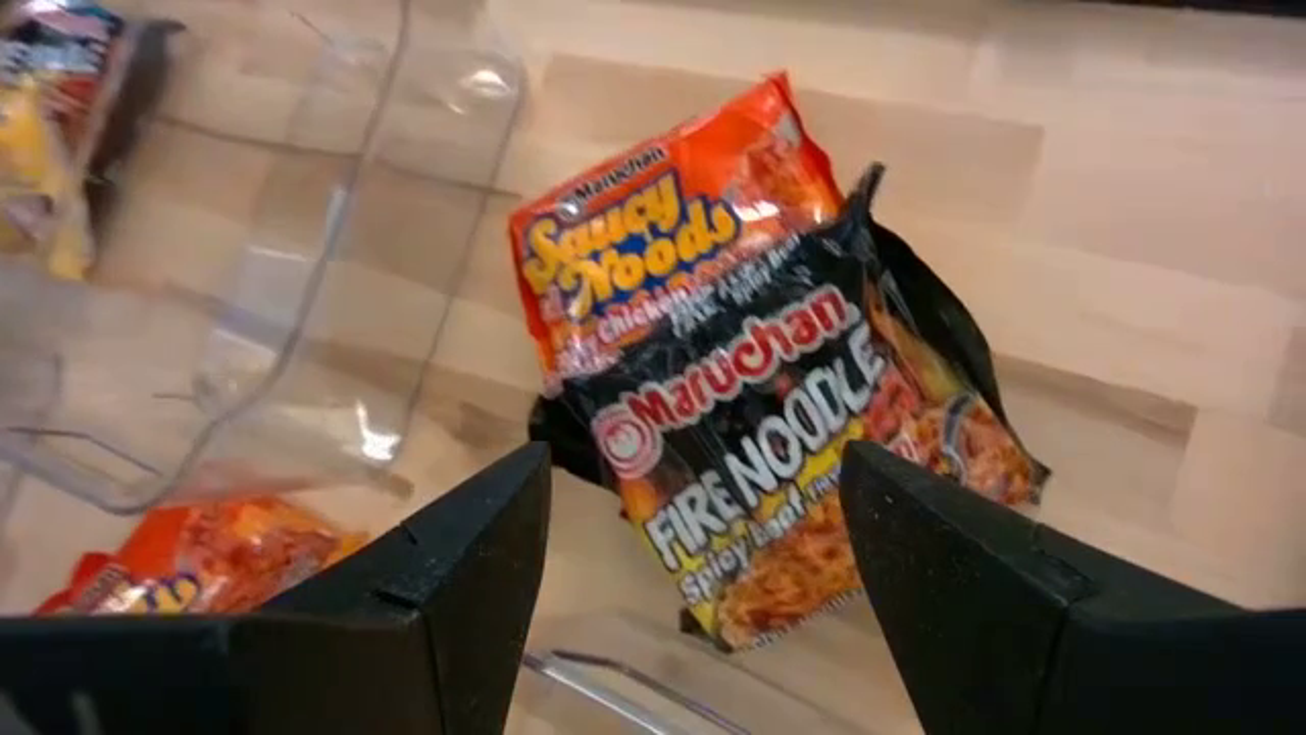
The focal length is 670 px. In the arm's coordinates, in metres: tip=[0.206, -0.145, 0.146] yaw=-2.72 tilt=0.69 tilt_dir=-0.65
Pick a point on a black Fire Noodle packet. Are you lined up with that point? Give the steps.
Black Fire Noodle packet: pixel (819, 450)
Where the gripper would land if it went straight down: (809, 502)
Offset right in the picture ≈ 0.004 m
Offset up in the picture ≈ 0.015 m
Picture right, in the arm's axes = (cos(yaw), sin(yaw)) = (cos(-2.72), sin(-2.72)) = (-0.912, -0.409)
Picture up, in the arm's axes = (-sin(yaw), cos(yaw)) = (0.409, -0.912)
Move = offset right · picture right + offset up · picture up = 0.004 · (-0.912, -0.409) + 0.015 · (0.409, -0.912) = (0.002, -0.015) m
Target = tip + move = (0.206, -0.145) + (0.002, -0.015) = (0.208, -0.160) m
Distance to move = √(0.002² + (-0.015)²) = 0.015 m
Lined up (within 0.02 m)? 0.015 < 0.02, so yes
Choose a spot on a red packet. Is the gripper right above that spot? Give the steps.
Red packet: pixel (654, 225)
Where the gripper would land if it went straight down: (809, 502)
Offset right in the picture ≈ -0.053 m
Offset up in the picture ≈ 0.102 m
Picture right, in the arm's axes = (cos(yaw), sin(yaw)) = (cos(-2.72), sin(-2.72)) = (-0.912, -0.409)
Picture up, in the arm's axes = (-sin(yaw), cos(yaw)) = (0.409, -0.912)
Move = offset right · picture right + offset up · picture up = -0.053 · (-0.912, -0.409) + 0.102 · (0.409, -0.912) = (0.090, -0.071) m
Target = tip + move = (0.206, -0.145) + (0.090, -0.071) = (0.296, -0.216) m
Distance to move = √(0.090² + (-0.071)²) = 0.115 m
Lined up (within 0.02 m)? 0.115 ≥ 0.02, so no
